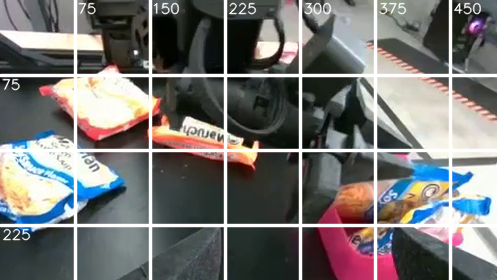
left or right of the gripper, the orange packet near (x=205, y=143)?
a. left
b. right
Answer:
a
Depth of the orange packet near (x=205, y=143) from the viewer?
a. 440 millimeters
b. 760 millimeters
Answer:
a
